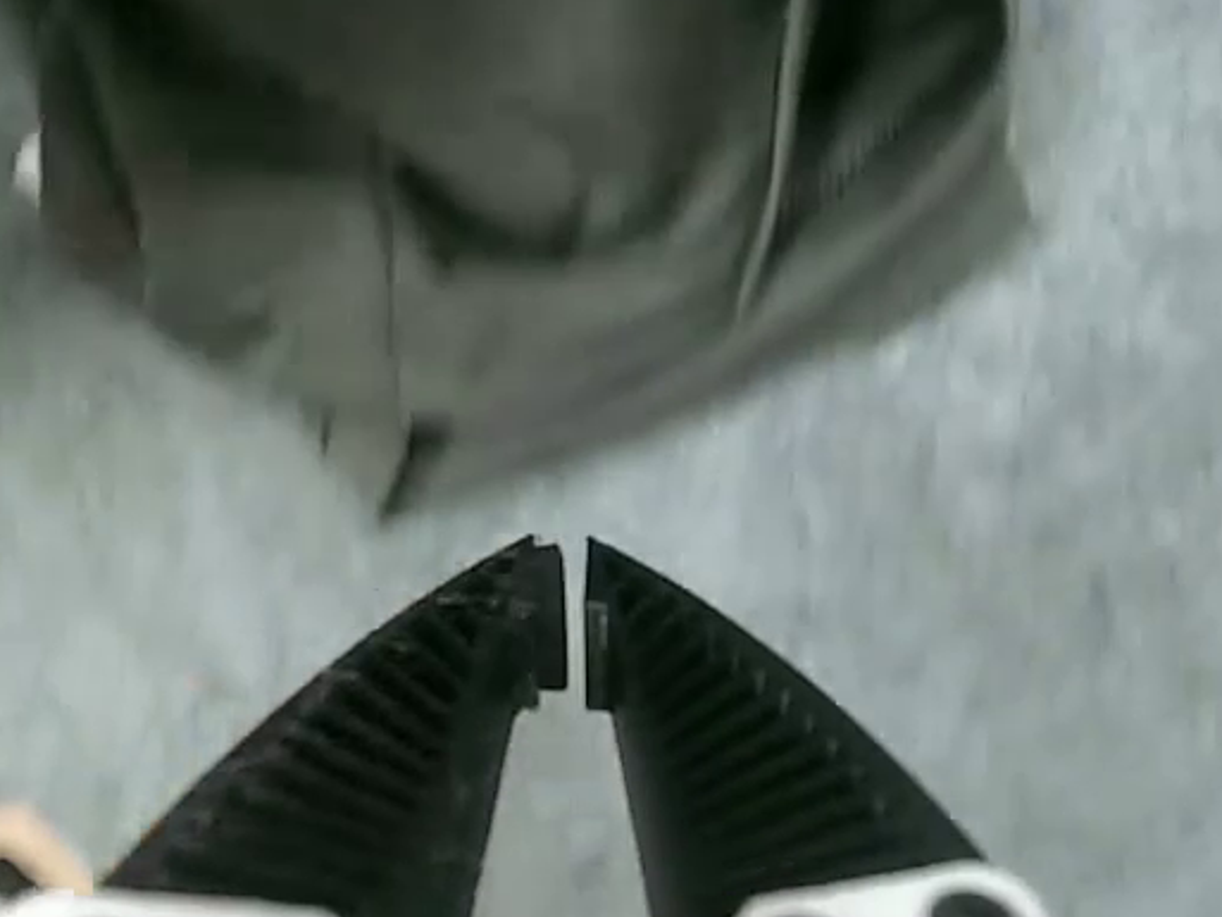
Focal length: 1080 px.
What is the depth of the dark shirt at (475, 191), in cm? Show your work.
True size ≈ 18.6 cm
Edge pixels: (22, 191), (1020, 191)
Size in pixels = 1020 - 22 = 998 px
Depth = focal length × true size / size in pixels = 1080 × 18.6 / 998 = 20.1 cm
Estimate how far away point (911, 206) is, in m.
0.211
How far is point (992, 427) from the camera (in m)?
0.228
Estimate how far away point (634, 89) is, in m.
0.198
